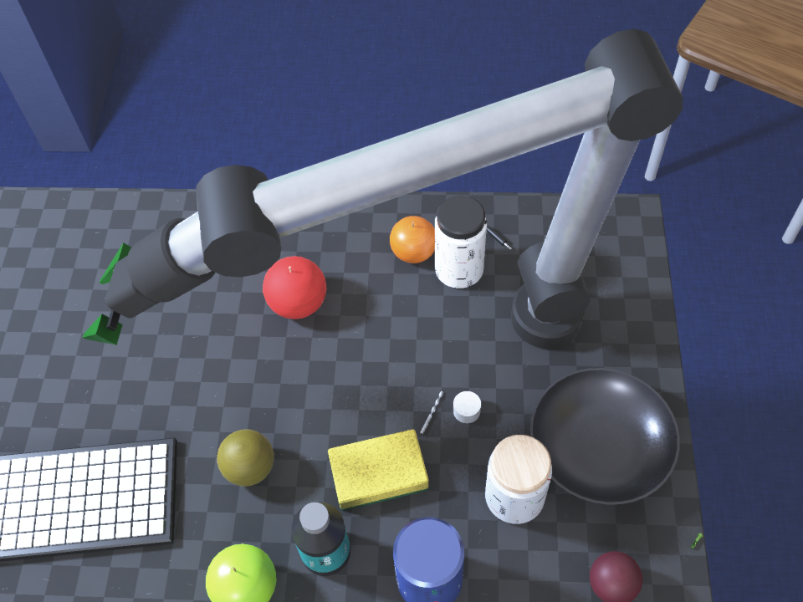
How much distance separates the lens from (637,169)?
250.8cm

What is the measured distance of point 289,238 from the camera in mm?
1324

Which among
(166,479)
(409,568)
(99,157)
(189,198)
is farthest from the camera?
(99,157)

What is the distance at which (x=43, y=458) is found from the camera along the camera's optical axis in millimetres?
1145

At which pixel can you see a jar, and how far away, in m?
[460, 242], 1.177 m

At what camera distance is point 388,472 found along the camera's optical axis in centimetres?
110.4

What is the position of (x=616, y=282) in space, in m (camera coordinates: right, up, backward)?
(0.290, 0.025, -1.267)

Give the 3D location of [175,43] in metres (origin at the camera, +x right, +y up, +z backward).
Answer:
(-0.679, 0.774, -2.825)

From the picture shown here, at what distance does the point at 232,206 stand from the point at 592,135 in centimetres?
36.1

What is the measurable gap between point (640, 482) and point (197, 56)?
6.967ft

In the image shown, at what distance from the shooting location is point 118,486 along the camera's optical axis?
3.685ft

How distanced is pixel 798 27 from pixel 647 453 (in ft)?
4.622

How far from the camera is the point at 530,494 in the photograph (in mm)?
1019

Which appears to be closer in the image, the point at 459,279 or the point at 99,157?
the point at 459,279

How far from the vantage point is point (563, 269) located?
109.6 centimetres

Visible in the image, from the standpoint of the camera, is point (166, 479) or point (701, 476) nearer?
point (166, 479)

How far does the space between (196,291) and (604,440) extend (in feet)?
1.880

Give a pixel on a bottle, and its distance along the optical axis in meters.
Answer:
[321,538], 0.992 meters

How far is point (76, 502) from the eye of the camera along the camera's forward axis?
111.1 centimetres
